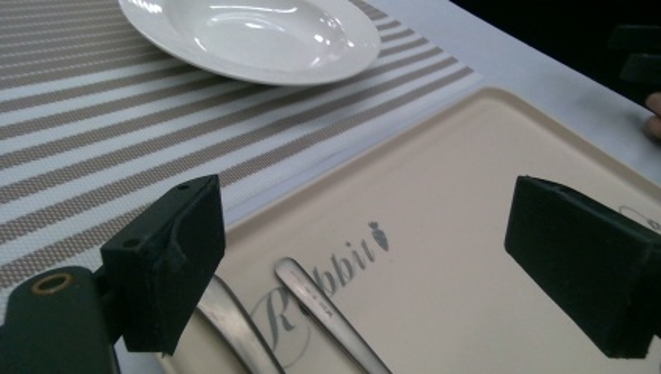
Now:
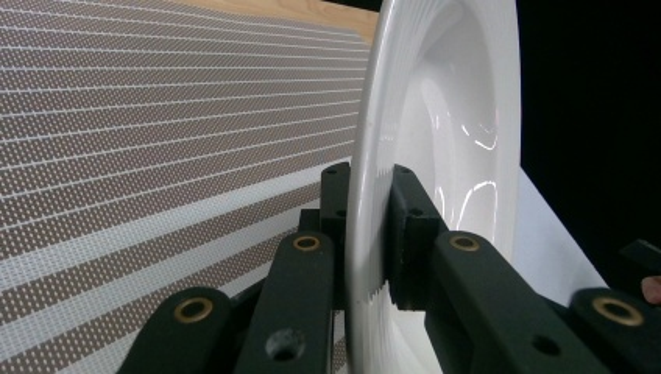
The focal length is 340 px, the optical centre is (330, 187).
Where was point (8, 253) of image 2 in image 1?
[99, 70]
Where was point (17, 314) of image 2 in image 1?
[108, 89]
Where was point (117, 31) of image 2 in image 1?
out of view
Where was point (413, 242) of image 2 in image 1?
on the gripper
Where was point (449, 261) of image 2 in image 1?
on the gripper
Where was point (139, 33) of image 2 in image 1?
out of view
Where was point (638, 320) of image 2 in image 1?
on the gripper
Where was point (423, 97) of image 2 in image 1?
out of view
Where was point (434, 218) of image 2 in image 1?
on the gripper
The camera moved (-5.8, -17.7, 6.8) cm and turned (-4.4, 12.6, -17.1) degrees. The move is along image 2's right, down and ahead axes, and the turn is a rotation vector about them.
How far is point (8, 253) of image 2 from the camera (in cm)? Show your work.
Same point in image 1: (99, 70)
Lens distortion: small
Without the rotation = (99, 70) rotated by (4.4, -12.6, 17.1) degrees = (20, -78)
Disparity in y = -78 - 253 = -331 px
Pixels from centre = -78 - 187 = -265 px
Depth = (focal length * move down - pixels from centre * move ahead) / disparity = (340 * (-17.7) - (-265) * 6.8) / (-331) = (-6018 - (-1802)) / (-331) = -4216 / (-331) = 12.7 cm
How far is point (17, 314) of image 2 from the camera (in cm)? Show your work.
Same point in image 1: (108, 89)
Lens distortion: small
Without the rotation = (108, 89) rotated by (4.4, -12.6, 17.1) degrees = (27, -50)
Disparity in y = -50 - 314 = -364 px
Pixels from centre = -50 - 187 = -237 px
Depth = (focal length * move down - pixels from centre * move ahead) / disparity = (340 * (-17.7) - (-237) * 6.8) / (-364) = (-6018 - (-1611.6)) / (-364) = -4406.4 / (-364) = 12.1 cm
